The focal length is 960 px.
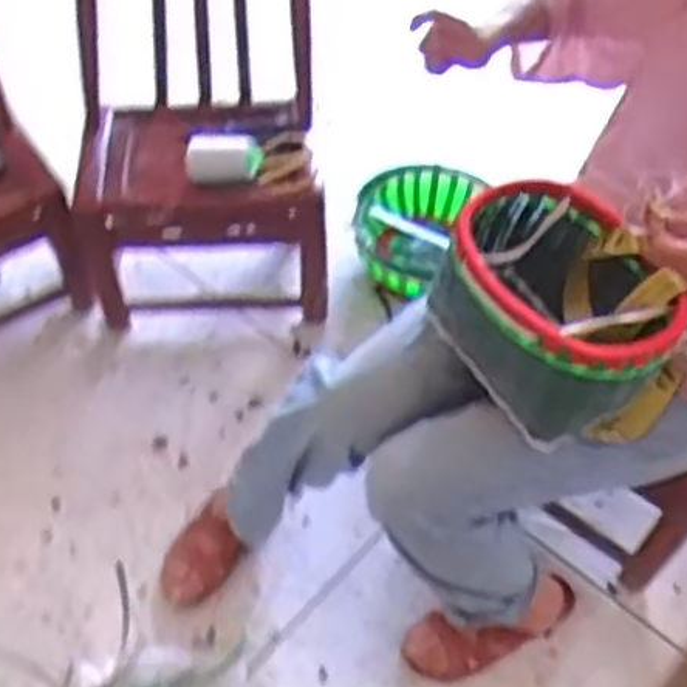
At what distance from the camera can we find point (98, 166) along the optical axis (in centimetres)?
152.2

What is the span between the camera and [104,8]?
1.563 m

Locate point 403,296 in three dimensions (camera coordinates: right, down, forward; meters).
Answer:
(0.107, -0.085, 1.706)

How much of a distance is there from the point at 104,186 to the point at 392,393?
69.8cm

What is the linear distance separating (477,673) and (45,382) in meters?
0.844

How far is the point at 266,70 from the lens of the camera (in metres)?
1.681

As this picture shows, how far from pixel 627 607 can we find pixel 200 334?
0.815 m

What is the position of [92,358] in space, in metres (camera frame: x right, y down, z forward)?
(-0.431, 0.024, 1.657)

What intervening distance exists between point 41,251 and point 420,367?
939mm

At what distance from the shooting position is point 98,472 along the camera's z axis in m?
1.462

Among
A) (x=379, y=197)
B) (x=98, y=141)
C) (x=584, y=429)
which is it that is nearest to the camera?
(x=584, y=429)

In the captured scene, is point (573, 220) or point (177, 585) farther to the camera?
point (177, 585)

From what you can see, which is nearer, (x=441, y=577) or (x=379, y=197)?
(x=441, y=577)

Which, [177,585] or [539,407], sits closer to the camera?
[539,407]

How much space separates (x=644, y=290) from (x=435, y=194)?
0.809 metres

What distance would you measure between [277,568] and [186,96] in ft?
2.742

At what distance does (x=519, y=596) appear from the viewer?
1.221 meters

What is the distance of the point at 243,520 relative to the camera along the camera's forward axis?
1294 mm

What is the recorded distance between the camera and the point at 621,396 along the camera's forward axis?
97.8cm

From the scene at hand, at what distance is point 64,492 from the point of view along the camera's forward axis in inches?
57.05

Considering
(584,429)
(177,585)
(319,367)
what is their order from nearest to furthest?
(584,429), (319,367), (177,585)

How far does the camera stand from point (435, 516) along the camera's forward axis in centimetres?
101.6

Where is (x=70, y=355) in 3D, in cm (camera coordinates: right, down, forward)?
(-46.8, 1.9, 165.5)
